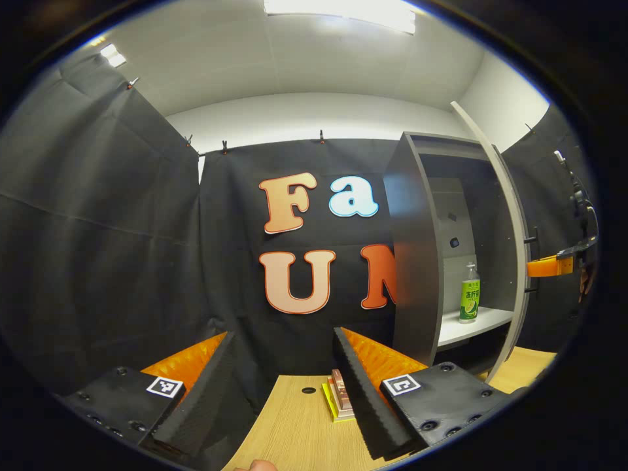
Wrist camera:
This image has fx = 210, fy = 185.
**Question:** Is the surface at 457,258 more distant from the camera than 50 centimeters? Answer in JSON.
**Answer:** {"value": true}

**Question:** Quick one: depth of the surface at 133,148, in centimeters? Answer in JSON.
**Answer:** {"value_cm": 45.6}

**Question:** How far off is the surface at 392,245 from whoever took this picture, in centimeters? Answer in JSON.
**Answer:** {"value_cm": 89.8}

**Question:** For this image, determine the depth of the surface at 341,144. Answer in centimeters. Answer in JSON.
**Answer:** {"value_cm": 107.3}

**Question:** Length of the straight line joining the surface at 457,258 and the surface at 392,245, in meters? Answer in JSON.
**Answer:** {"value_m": 0.308}

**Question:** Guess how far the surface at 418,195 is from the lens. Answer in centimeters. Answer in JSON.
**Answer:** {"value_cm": 51.5}

